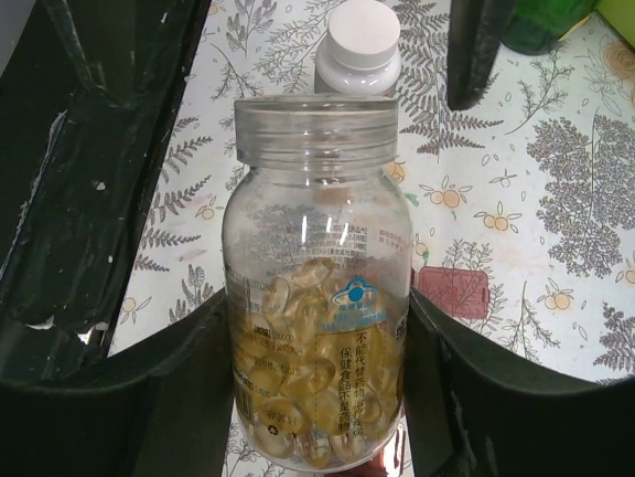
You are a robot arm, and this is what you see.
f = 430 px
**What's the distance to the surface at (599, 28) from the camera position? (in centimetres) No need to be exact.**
35 centimetres.

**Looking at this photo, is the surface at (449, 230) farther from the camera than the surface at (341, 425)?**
Yes.

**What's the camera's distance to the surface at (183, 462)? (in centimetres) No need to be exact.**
8 centimetres.

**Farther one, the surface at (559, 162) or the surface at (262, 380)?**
The surface at (559, 162).

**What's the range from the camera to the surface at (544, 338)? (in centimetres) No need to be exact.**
26 centimetres.

